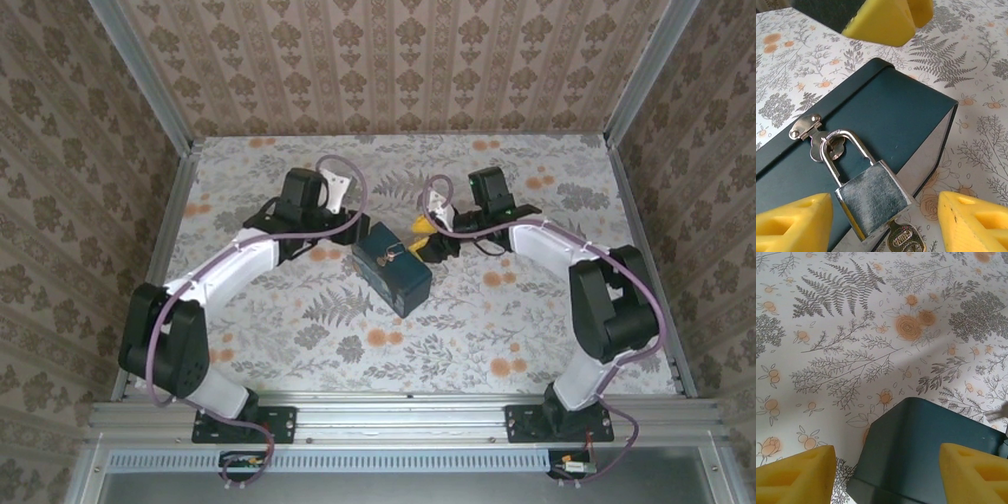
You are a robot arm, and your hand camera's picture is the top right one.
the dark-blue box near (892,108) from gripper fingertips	6.6 cm
